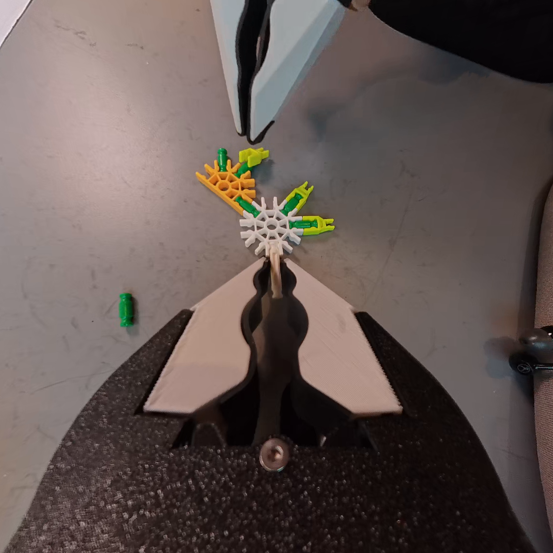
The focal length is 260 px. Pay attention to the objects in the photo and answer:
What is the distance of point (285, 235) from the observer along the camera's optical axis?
0.155 metres

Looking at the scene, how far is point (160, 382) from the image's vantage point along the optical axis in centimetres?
6.9

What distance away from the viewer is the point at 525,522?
125 millimetres

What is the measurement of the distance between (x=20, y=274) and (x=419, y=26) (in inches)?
12.57

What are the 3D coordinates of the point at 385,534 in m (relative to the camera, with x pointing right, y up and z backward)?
(0.018, -0.042, -0.040)

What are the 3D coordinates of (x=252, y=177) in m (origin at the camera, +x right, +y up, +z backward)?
(-0.015, 0.063, -0.171)

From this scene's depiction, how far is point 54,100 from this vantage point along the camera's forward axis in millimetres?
176

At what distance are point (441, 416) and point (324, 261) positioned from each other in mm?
107

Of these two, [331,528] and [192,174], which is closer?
[331,528]

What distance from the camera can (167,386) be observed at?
0.224 ft

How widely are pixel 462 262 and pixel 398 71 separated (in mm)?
153

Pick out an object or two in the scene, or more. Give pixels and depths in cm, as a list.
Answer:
- tan rod (275,278): 14.7 cm
- orange hub (226,184): 16.4 cm
- loose green rod (126,310): 13.7 cm
- yellow-green clip (318,226): 15.8 cm
- white hub (271,226): 16.0 cm
- grey table (86,181): 16.2 cm

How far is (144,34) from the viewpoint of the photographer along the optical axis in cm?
19.6

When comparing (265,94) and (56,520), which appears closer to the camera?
(56,520)

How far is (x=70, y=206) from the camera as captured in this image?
0.515ft

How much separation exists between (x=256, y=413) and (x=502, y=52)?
1.006 ft

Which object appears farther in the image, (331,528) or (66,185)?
(66,185)

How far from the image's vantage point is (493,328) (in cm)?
15.3
